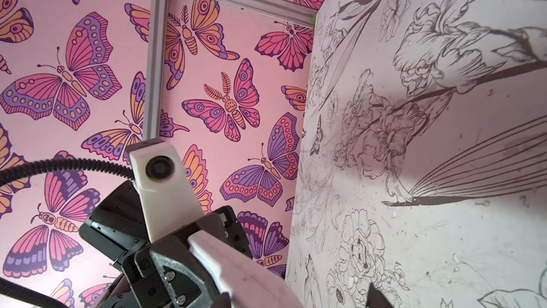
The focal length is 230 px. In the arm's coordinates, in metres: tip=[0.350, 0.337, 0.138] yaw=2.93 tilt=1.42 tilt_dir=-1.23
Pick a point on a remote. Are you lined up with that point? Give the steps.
Remote: at (261, 293)
Where the gripper would land if lowered straight down: (519, 305)
Offset right in the picture ≈ 0.005 m (measured in the arm's xy plane; from this camera angle, the point appears left of the landing spot)
Offset up in the picture ≈ 0.003 m
Picture right, in the arm's axes = (cos(yaw), sin(yaw)) = (cos(2.93), sin(2.93)) = (-0.978, 0.210)
Picture up, in the arm's axes = (-sin(yaw), cos(yaw)) = (-0.210, -0.978)
Move = offset right · picture right + offset up · picture up = 0.005 · (-0.978, 0.210) + 0.003 · (-0.210, -0.978) = (-0.006, -0.002) m
Target = tip + move = (0.350, 0.337) + (-0.006, -0.002) = (0.344, 0.335) m
Length of the move = √((-0.006)² + (-0.002)²) = 0.006 m
Lined up (within 0.02 m)? 0.006 < 0.02, so yes
